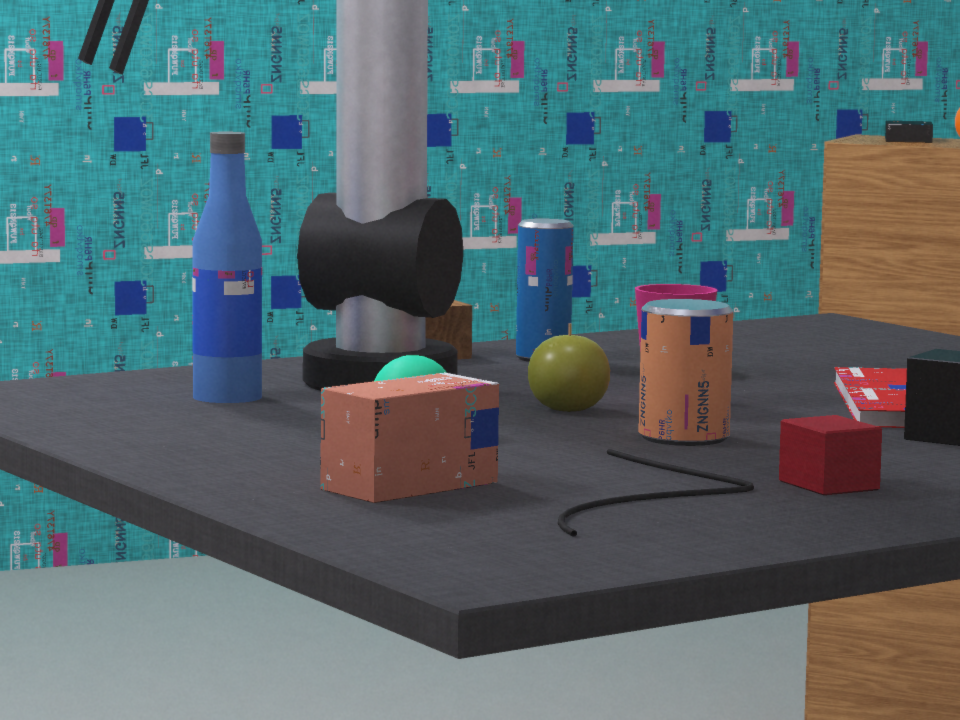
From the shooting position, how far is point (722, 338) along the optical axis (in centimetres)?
214.6

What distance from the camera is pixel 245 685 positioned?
4685 mm

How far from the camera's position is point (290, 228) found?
18.493 ft

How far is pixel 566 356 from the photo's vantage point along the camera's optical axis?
226.9 centimetres

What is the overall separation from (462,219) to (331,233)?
134.47 inches

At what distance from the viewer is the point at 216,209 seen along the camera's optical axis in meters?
2.30

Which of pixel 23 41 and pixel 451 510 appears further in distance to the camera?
pixel 23 41

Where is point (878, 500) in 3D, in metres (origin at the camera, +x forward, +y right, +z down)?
(1.949, 0.289, 0.102)

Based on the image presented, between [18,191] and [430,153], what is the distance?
89.2 cm

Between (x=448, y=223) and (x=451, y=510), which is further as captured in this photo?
(x=448, y=223)

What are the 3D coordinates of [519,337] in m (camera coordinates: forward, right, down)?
(2.576, 0.038, -0.022)

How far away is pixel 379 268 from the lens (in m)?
2.36

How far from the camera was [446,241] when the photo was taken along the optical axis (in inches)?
94.51

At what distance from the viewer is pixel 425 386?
6.421 feet

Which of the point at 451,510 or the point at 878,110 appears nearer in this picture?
the point at 451,510

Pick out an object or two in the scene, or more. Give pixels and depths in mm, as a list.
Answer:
- box (409, 436): 1926 mm

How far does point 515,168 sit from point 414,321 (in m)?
3.44

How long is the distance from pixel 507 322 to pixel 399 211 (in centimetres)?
349.8
